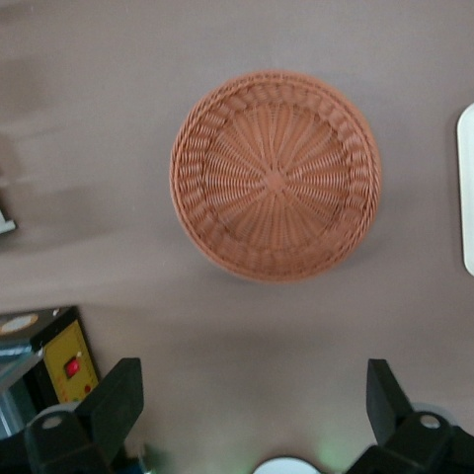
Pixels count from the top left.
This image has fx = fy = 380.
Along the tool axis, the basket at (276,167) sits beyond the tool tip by 17 inches.
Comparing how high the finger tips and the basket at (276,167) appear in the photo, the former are lower.
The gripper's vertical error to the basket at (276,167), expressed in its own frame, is 4 inches up.
